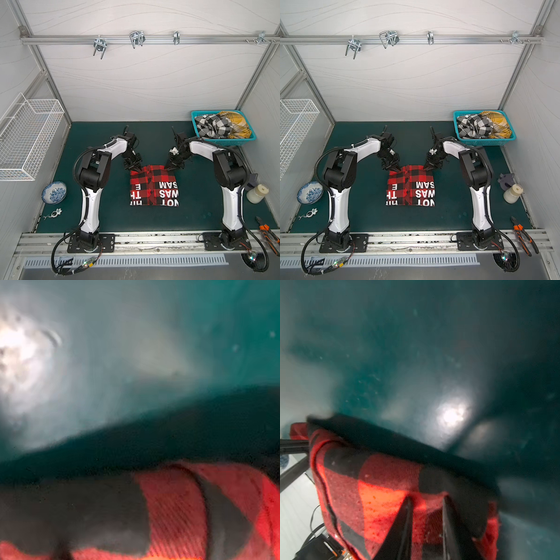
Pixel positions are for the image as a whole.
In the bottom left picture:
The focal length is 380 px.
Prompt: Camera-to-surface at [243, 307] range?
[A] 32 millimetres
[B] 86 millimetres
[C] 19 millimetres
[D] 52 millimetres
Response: [B]

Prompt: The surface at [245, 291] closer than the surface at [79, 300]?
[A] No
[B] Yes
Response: [A]

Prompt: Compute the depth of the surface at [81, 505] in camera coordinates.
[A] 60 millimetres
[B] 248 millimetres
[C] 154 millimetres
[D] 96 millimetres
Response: [D]

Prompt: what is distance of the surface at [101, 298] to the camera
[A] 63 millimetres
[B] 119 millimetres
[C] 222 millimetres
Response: [A]

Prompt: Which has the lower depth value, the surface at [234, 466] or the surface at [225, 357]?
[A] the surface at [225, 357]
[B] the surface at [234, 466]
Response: [A]

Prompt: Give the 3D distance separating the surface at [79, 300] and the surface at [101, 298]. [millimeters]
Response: 4 millimetres

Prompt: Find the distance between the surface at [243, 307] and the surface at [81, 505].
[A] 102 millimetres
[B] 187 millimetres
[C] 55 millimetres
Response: [C]

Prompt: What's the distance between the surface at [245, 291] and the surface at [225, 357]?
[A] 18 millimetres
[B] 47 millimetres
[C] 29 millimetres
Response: [A]

